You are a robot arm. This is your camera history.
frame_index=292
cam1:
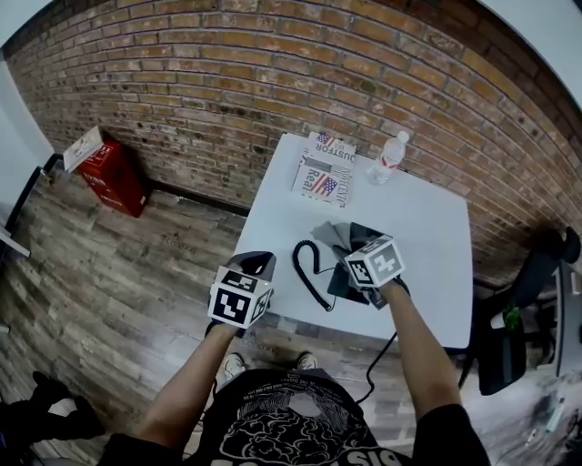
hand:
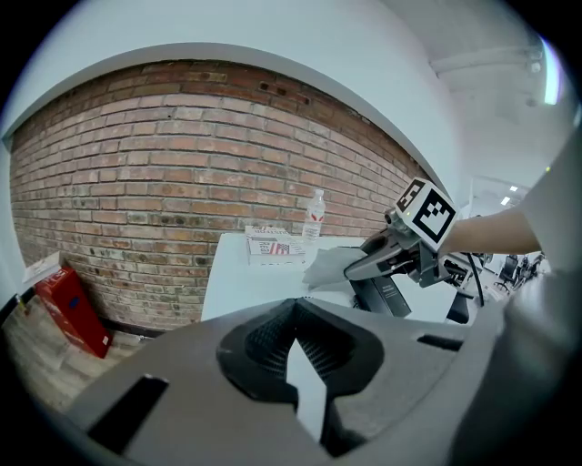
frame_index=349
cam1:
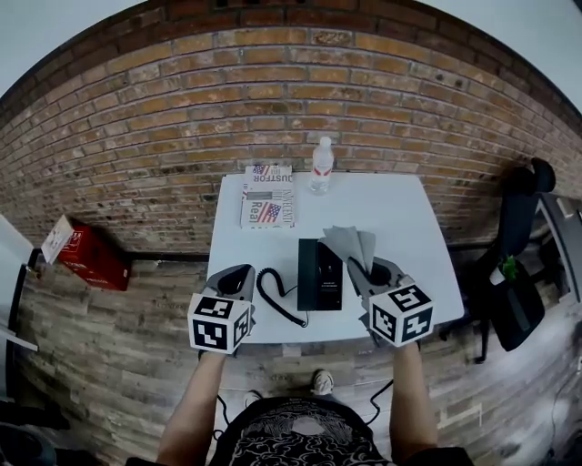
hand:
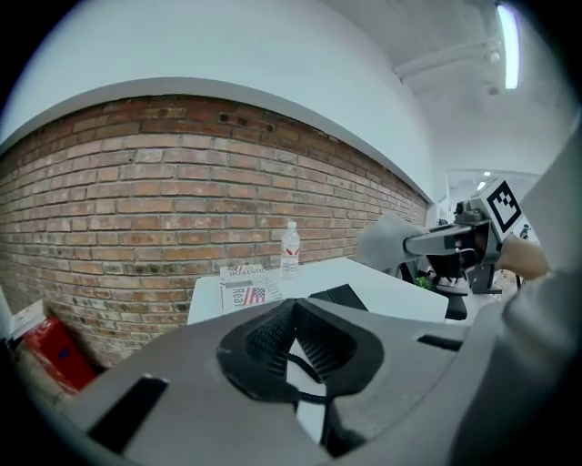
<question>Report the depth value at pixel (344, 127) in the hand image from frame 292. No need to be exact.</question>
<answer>approx. 57 cm</answer>
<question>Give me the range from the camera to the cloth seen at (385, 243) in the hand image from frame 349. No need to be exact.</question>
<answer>approx. 20 cm</answer>
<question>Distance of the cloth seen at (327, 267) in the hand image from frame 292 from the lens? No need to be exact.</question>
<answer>approx. 23 cm</answer>
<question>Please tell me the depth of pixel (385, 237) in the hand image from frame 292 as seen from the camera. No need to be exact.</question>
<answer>approx. 21 cm</answer>
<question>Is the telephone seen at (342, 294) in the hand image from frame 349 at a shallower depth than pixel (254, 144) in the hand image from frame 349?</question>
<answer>yes</answer>
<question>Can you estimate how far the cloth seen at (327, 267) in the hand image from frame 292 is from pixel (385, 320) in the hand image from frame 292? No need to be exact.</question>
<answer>approx. 18 cm</answer>
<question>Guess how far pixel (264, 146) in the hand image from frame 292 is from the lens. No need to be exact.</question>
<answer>approx. 49 cm</answer>
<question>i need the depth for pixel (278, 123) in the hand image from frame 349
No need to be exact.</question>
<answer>approx. 52 cm</answer>
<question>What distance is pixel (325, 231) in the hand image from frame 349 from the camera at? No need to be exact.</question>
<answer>approx. 74 cm</answer>
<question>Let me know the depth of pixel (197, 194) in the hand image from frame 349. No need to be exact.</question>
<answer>approx. 43 cm</answer>
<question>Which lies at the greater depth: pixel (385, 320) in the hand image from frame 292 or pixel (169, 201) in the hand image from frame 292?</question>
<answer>pixel (169, 201) in the hand image from frame 292</answer>
